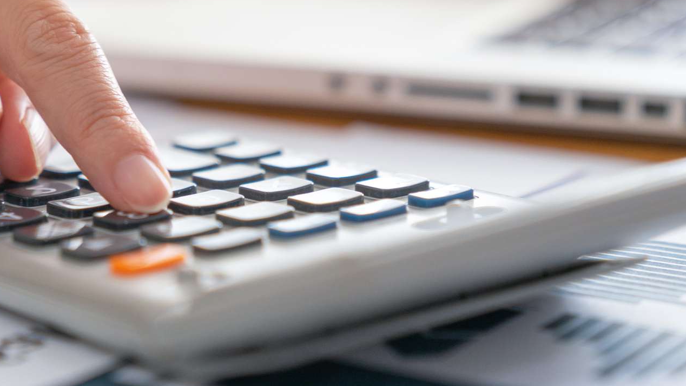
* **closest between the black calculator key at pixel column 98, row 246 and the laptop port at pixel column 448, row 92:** The black calculator key.
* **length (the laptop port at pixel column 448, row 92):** 2.4 cm.
